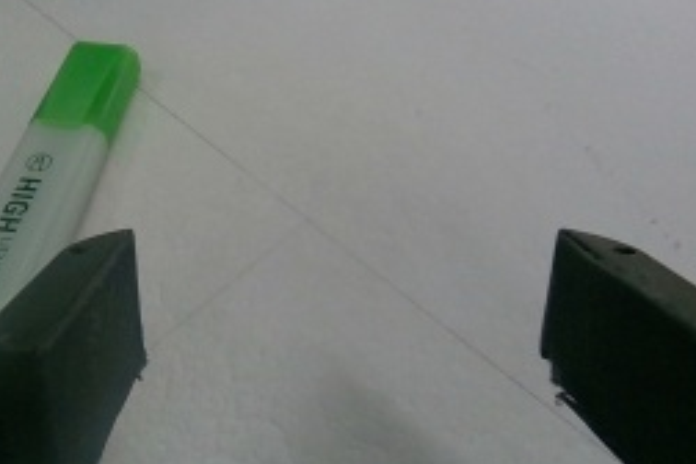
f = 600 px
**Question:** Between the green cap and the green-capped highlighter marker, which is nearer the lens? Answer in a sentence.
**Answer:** That would be the green-capped highlighter marker.

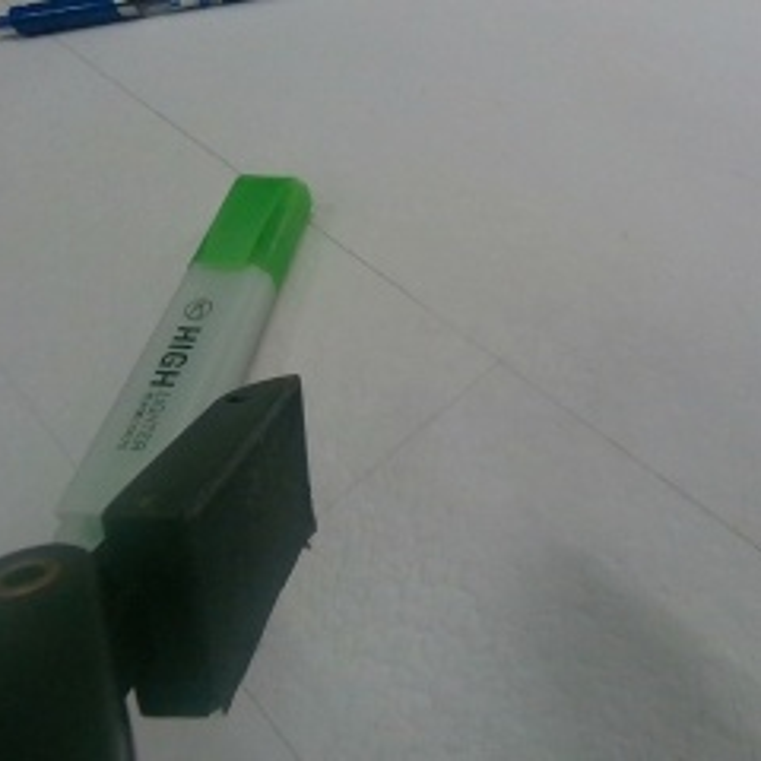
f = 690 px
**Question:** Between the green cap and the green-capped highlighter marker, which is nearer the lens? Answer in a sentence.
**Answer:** That would be the green-capped highlighter marker.

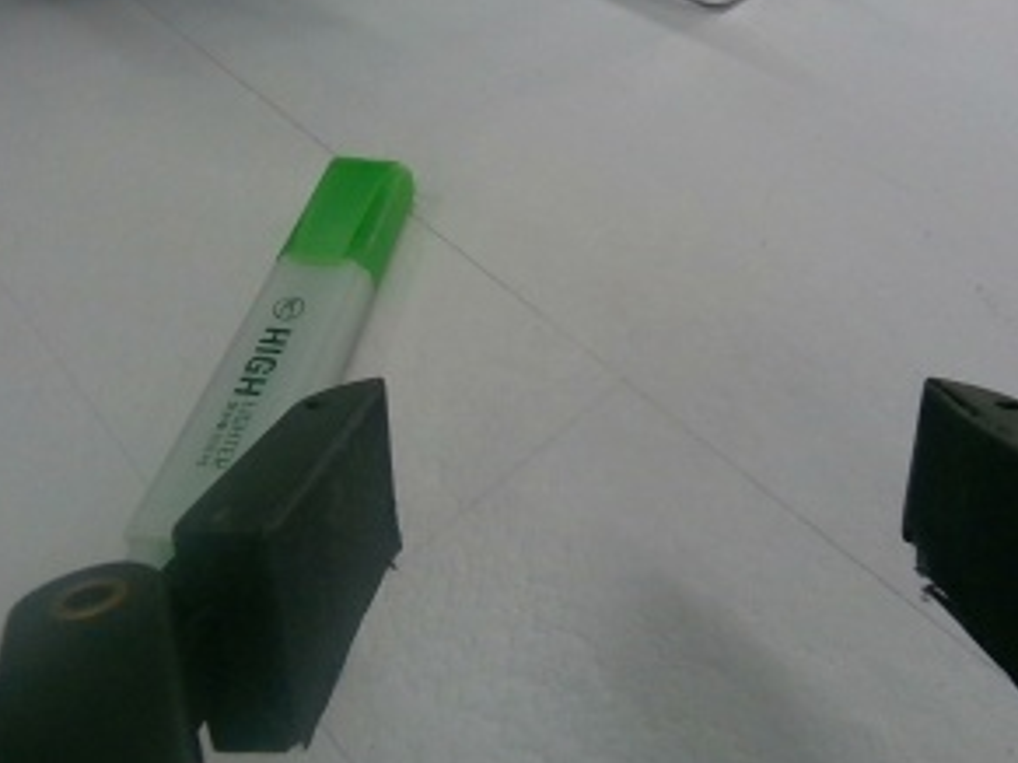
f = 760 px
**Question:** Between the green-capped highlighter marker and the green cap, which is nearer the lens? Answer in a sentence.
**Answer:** That would be the green-capped highlighter marker.

